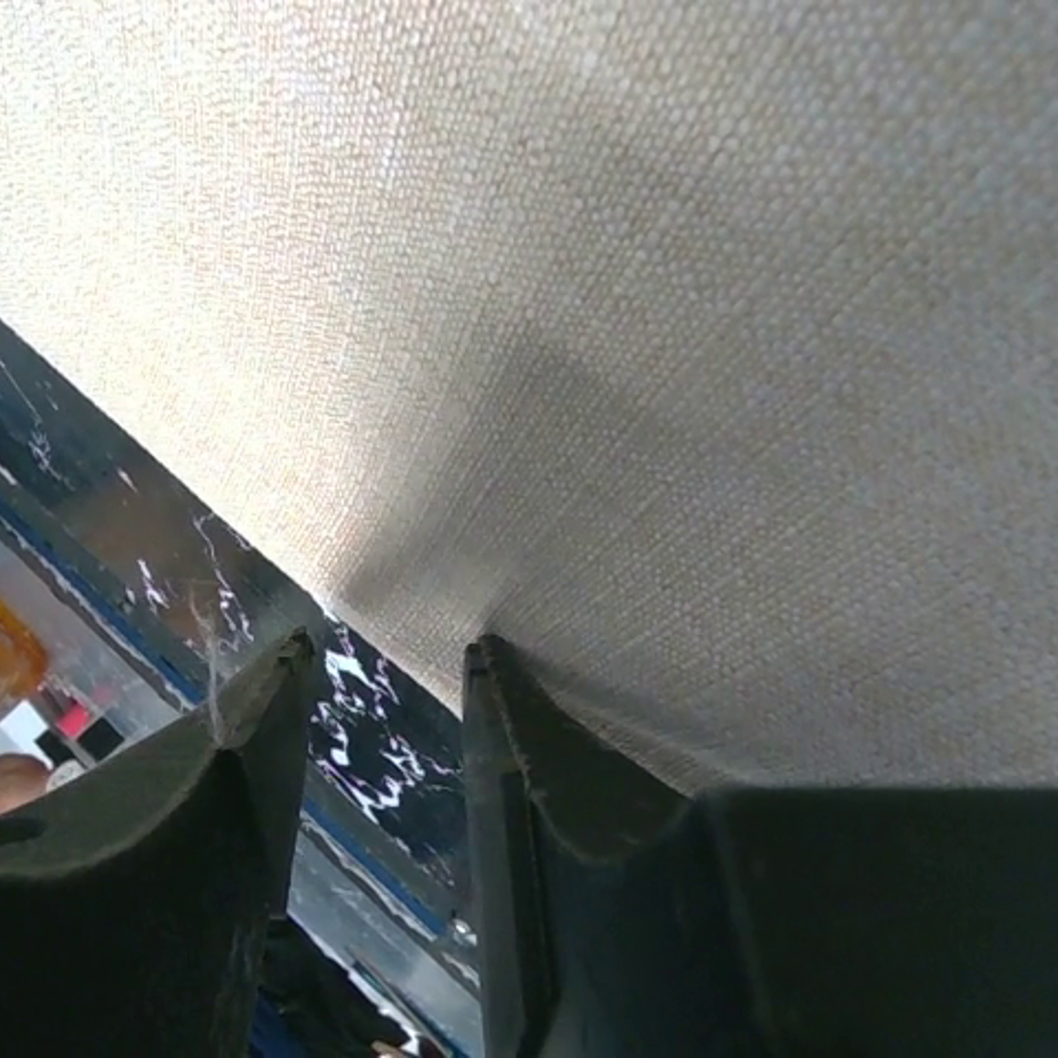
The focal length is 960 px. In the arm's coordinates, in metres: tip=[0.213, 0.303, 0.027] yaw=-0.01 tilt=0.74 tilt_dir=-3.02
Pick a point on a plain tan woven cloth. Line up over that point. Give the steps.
Plain tan woven cloth: at (750, 347)
Spot straight below the gripper: (417, 617)
Offset right in the picture ≈ 0.034 m
Offset up in the picture ≈ 0.079 m
Picture right, in the arm's axes = (cos(yaw), sin(yaw)) = (cos(-0.01), sin(-0.01)) = (1.000, -0.010)
Picture up, in the arm's axes = (-sin(yaw), cos(yaw)) = (0.010, 1.000)
Move = offset right * picture right + offset up * picture up = 0.034 * (1.000, -0.010) + 0.079 * (0.010, 1.000) = (0.035, 0.079) m
Goal = tip + move = (0.213, 0.303) + (0.035, 0.079) = (0.248, 0.382) m
Distance to move = sqrt(0.035^2 + 0.079^2) = 0.086 m
Already lined up (within 0.02 m)? 0.086 >= 0.02, so no
